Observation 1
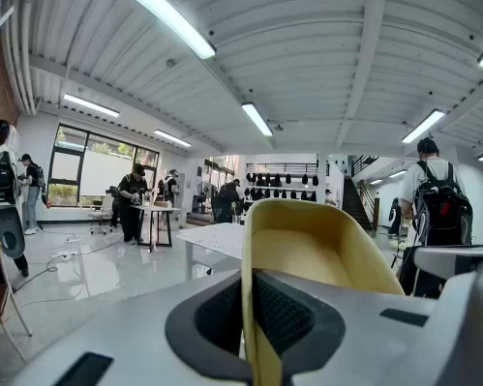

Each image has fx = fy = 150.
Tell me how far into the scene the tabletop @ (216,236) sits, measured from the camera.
0.98 m
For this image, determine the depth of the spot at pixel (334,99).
2.13 m
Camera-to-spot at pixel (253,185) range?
4.30 m
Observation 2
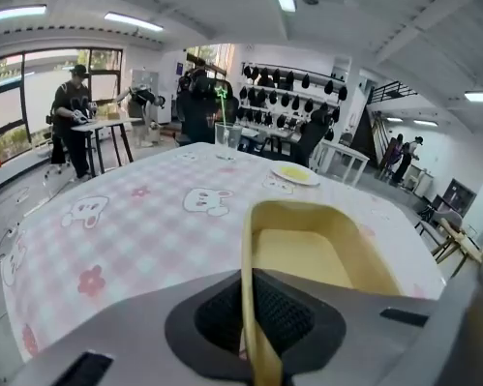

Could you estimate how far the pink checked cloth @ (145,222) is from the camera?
0.20 m
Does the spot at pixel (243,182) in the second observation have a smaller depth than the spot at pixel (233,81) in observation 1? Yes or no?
yes
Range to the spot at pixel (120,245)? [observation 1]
2.29 m
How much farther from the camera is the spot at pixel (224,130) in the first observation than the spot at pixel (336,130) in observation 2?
1.59 m
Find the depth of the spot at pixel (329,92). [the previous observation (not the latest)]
1.98 m
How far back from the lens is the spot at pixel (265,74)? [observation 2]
2.40 m
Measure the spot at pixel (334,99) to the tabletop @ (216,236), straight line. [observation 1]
2.96 m
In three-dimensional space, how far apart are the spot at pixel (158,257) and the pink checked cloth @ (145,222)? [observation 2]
0.07 m
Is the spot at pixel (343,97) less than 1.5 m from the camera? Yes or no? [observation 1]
no
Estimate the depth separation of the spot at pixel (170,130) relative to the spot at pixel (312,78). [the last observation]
2.01 m
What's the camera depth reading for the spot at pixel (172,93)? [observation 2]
4.18 m
